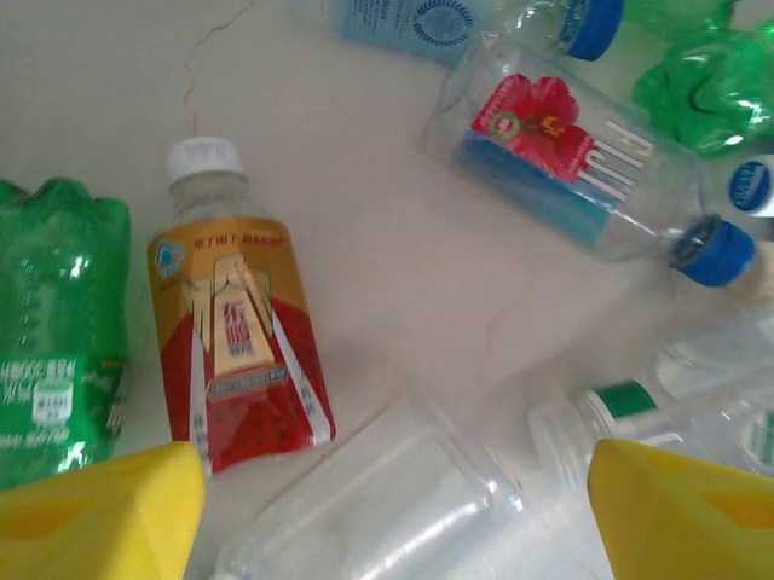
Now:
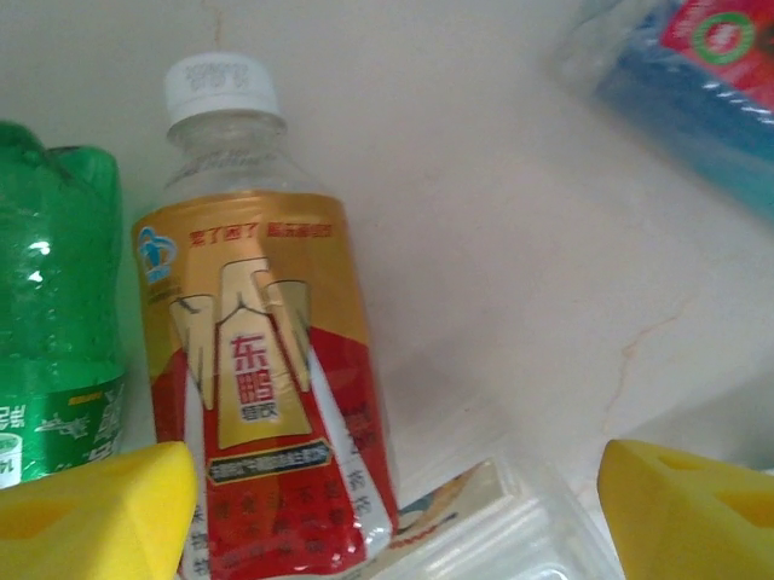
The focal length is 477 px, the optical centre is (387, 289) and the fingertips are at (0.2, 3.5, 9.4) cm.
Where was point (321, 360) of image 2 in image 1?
[280, 318]
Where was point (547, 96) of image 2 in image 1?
[419, 161]
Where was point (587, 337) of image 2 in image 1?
[462, 319]
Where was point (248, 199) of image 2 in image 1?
[231, 220]
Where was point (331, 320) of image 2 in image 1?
[285, 295]
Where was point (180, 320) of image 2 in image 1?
[188, 295]
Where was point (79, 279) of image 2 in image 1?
[109, 282]
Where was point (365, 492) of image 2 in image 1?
[312, 401]
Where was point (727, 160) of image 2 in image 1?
[528, 195]
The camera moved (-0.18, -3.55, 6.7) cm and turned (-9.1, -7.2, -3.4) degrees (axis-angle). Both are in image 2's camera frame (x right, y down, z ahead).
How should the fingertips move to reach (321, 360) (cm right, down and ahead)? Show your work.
Match in image 1: (280, 318)
Lens distortion: small
Without the rotation = (280, 318) rotated by (9.1, 7.2, 3.4) degrees = (342, 238)
Parallax in y = 238 − 360 = -122 px
Pixels from centre = 238 − 289 = -51 px
Depth = (focal length × move down − pixels from centre × move ahead) / parallax = (477 × (-3.55) − (-51) × 6.7) / (-122) = (-1693.35 − (-341.7)) / (-122) = -1351.65 / (-122) = 11.1 cm
Right of the camera = (x − centre x) × depth / focal length = (321 − 387) × 11.1 / 477 = -1.5 cm
Down from the camera = (y − centre y) × depth / focal length = (360 − 289) × 11.1 / 477 = 1.7 cm
From the fingertips = (right, down, depth) − fingertips = (-1.5, 1.7, 11.1) − (0.2, 3.5, 9.4) = (-1.7, -1.8, 1.7) cm
Would closing now pinch that exact spot? no
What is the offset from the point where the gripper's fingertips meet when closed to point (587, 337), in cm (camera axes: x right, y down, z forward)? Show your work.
Match in image 1: (462, 319)
Lens distortion: small
Without the rotation = (462, 319) rotated by (9.1, 7.2, 3.4) degrees = (526, 249)
Parallax in y = 249 − 337 = -88 px
Pixels from centre = 249 − 289 = -40 px
Depth = (focal length × move down − pixels from centre × move ahead) / parallax = (477 × (-3.55) − (-40) × 6.7) / (-88) = (-1693.35 − (-268)) / (-88) = -1425.35 / (-88) = 16.2 cm
Right of the camera = (x − centre x) × depth / focal length = (587 − 387) × 16.2 / 477 = 6.8 cm
Down from the camera = (y − centre y) × depth / focal length = (337 − 289) × 16.2 / 477 = 1.6 cm
From the fingertips = (right, down, depth) − fingertips = (6.8, 1.6, 16.2) − (0.2, 3.5, 9.4) = (6.6, -1.9, 6.8) cm
Would closing now pinch that exact spot? no
